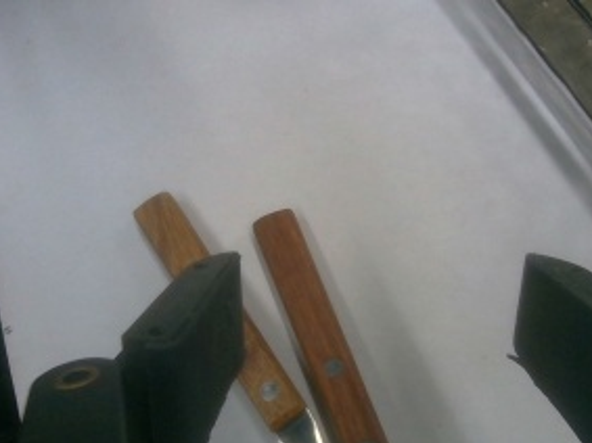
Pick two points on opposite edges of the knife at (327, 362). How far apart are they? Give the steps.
True size ≈ 1.6 cm
Endpoints: (305, 371), (350, 353)
Apparent size = sqrt((350 - 305)^2 + (371 - 353)^2) = 48 px
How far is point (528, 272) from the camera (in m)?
0.096
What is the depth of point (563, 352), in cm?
8.4
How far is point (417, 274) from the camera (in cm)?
16.9
